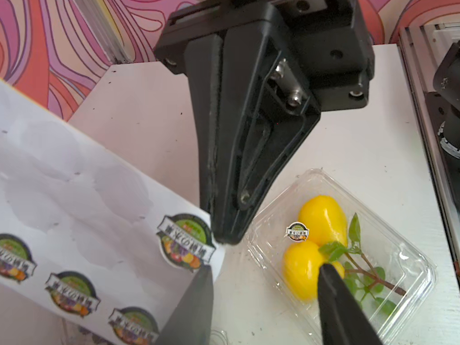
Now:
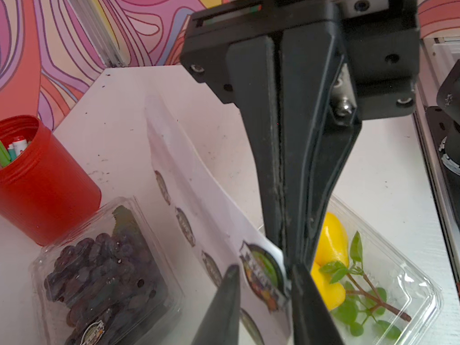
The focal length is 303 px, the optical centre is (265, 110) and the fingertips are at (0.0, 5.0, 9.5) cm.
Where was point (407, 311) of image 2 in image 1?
[402, 286]
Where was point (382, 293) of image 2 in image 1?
[381, 272]
